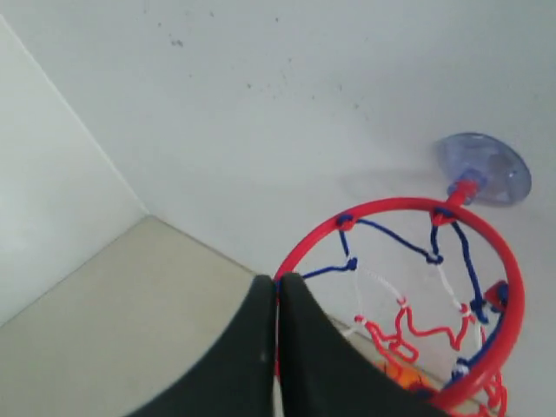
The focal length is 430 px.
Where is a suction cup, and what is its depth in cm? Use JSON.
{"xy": [483, 165], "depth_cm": 18.8}
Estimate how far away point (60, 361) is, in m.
0.59
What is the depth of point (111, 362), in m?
0.54
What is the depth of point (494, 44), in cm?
15.5
